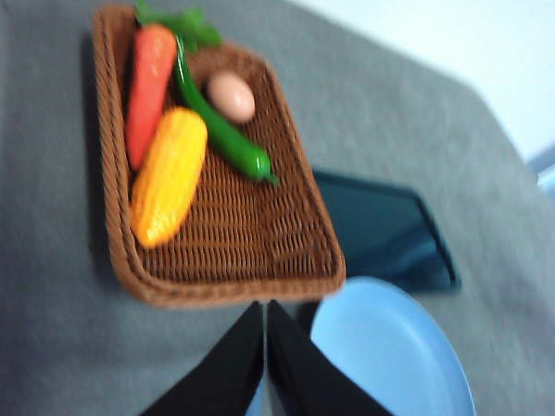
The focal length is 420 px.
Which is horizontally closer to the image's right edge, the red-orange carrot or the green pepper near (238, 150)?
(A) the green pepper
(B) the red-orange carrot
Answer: A
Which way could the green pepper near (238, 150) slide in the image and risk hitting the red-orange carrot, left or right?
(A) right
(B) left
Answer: B
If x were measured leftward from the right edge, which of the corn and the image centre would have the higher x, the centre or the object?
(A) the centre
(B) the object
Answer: B
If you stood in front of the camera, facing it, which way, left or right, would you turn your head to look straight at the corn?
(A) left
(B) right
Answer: B
